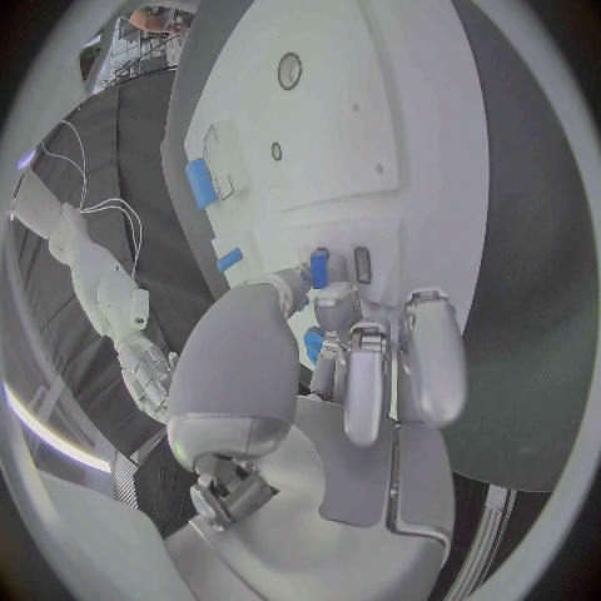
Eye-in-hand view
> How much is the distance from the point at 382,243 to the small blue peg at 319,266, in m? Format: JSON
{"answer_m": 0.049}
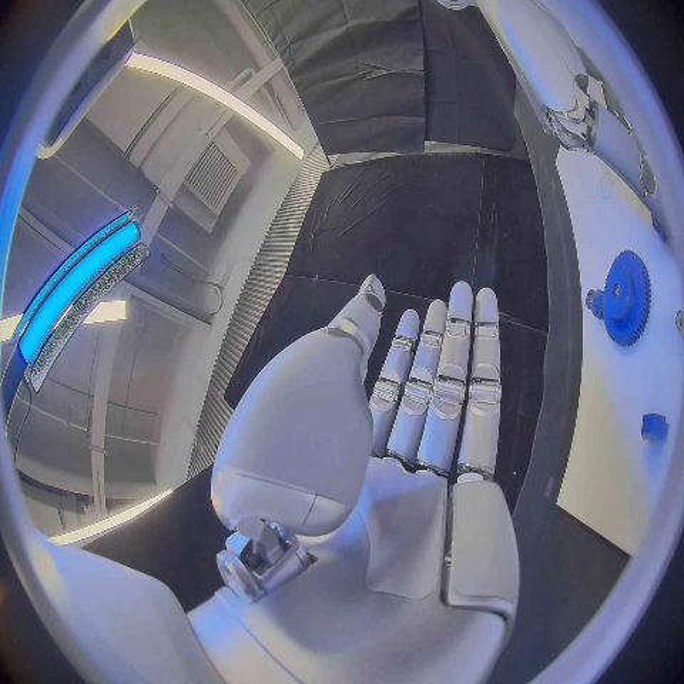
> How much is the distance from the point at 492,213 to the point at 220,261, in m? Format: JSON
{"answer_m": 2.321}
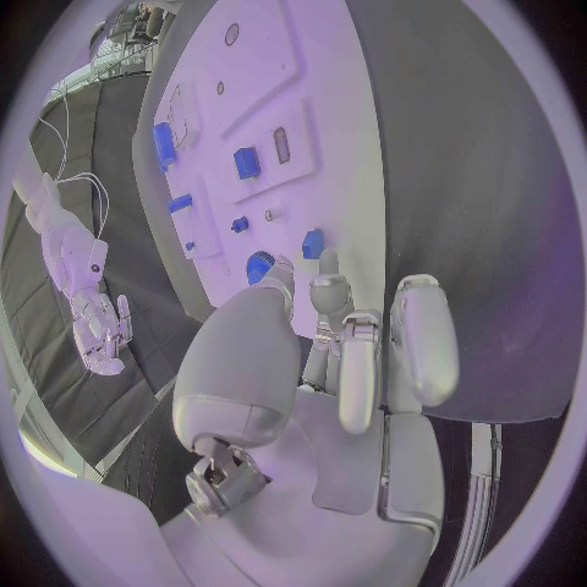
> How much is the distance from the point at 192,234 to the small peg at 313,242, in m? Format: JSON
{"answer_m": 0.246}
